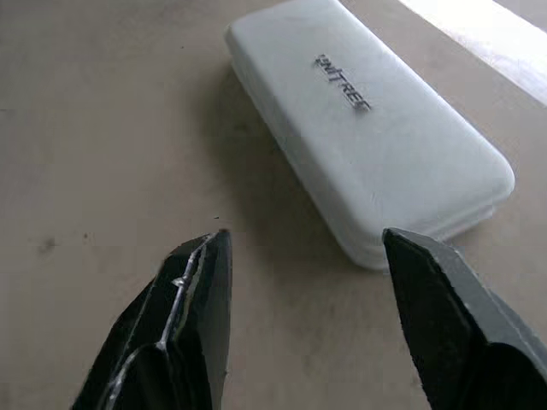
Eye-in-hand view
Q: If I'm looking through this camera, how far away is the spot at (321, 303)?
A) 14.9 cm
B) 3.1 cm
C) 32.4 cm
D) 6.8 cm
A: A
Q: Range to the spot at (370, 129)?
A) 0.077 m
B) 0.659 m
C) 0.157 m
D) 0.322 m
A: C
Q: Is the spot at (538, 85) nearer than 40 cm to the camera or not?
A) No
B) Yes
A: B
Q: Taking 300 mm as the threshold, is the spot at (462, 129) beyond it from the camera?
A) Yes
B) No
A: B
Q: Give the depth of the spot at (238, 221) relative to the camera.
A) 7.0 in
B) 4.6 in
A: A
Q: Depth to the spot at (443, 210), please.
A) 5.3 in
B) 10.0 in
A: A
